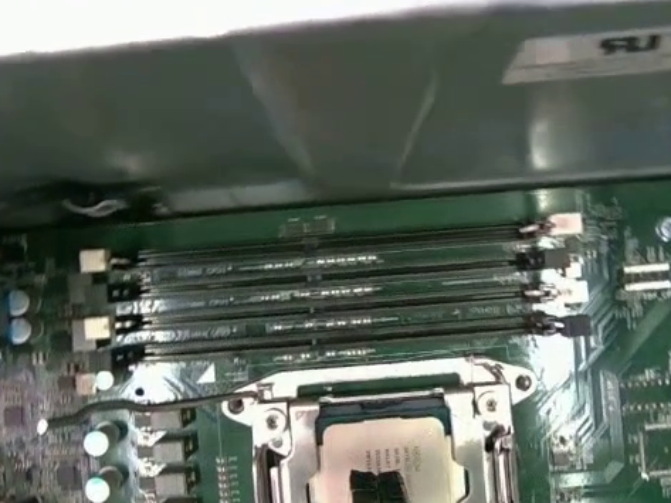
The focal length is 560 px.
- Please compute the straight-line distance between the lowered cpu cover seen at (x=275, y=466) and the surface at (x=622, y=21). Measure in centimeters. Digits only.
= 15.5
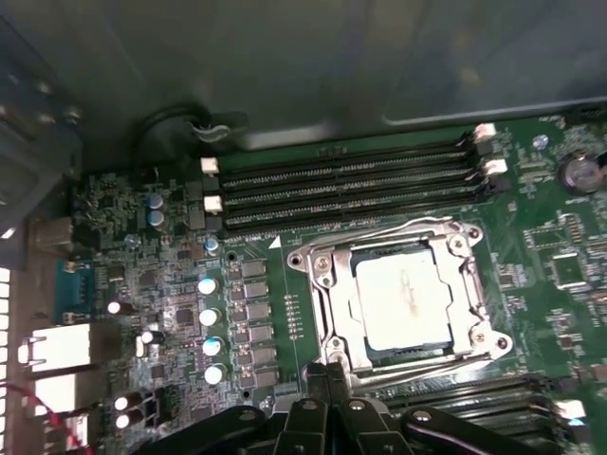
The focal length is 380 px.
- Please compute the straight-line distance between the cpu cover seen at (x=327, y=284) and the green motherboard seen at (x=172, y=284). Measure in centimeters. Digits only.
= 7.8
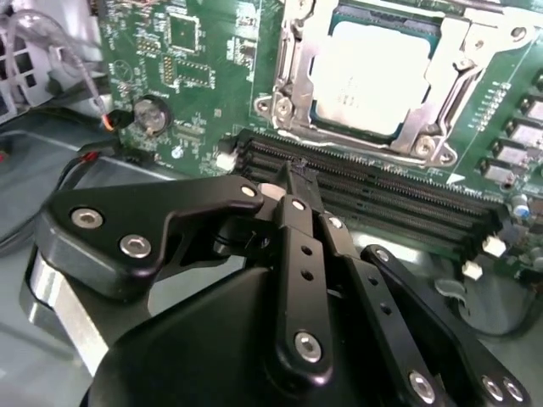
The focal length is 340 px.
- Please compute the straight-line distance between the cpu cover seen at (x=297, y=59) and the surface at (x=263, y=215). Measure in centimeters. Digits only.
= 7.8
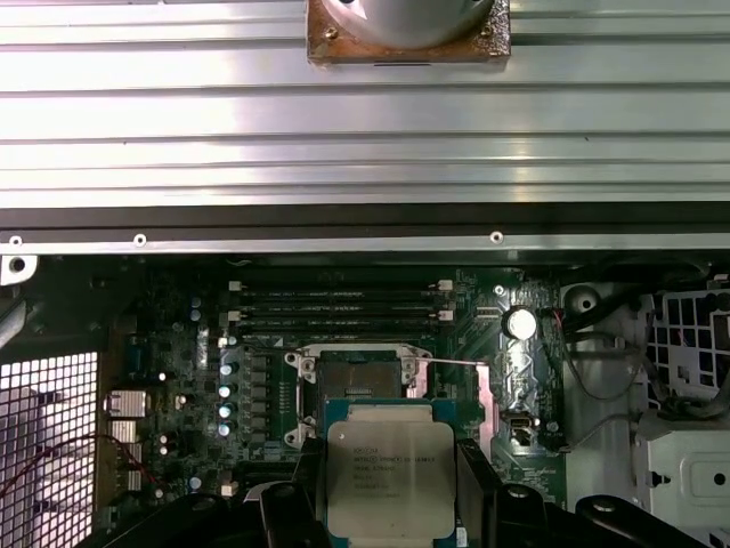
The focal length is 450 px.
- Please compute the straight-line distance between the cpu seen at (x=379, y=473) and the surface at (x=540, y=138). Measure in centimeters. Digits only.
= 29.4
